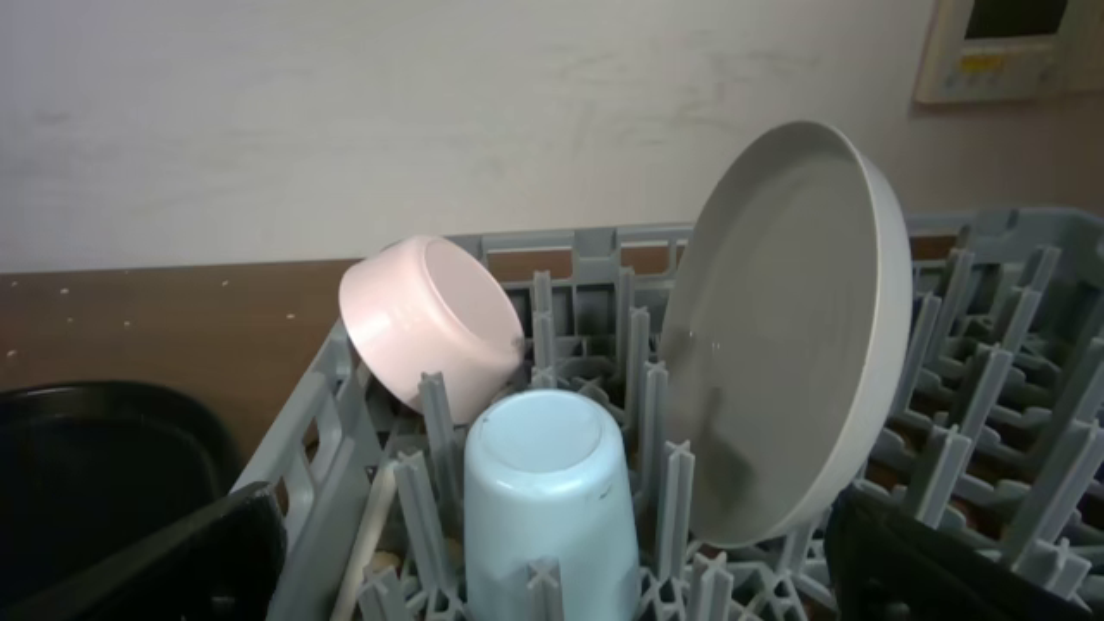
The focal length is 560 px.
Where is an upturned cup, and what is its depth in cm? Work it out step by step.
Position in the image: (544, 475)
Edge pixels: (464, 504), (632, 504)
Size in the image = 632 - 464 = 168 px
True size ~ 6.2 cm
Depth = focal length * true size / size in the image = 560 * 6.2 / 168 = 20.7 cm
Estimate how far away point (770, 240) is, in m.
0.27
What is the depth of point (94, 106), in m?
0.57
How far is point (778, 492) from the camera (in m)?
0.22
